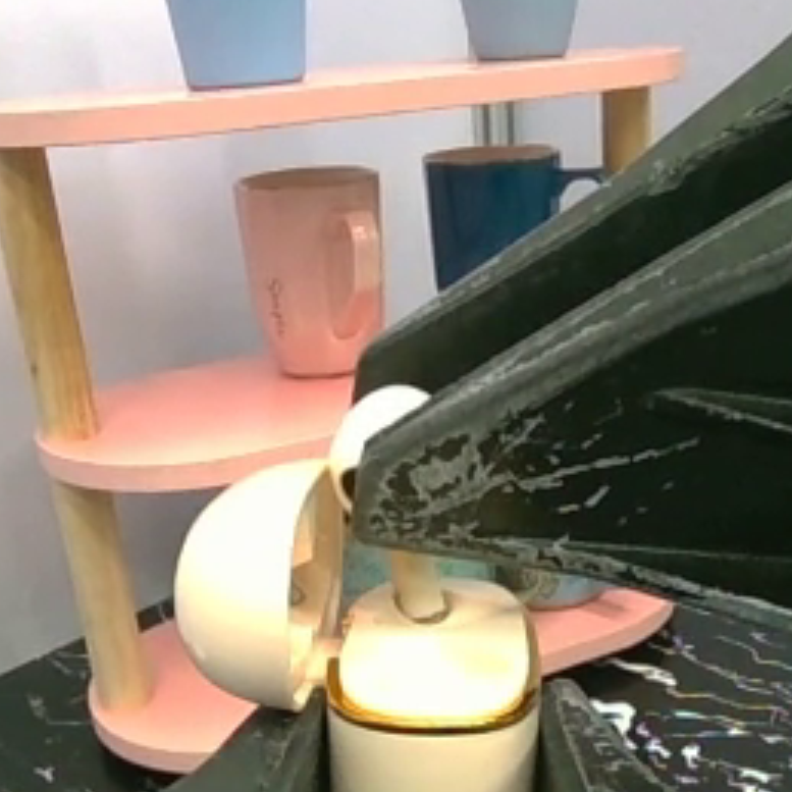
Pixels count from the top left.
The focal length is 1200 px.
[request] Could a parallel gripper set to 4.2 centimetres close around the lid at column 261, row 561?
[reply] yes
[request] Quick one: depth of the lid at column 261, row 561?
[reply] I'd say 11.7 centimetres.
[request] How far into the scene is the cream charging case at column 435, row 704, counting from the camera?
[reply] About 11.7 centimetres.
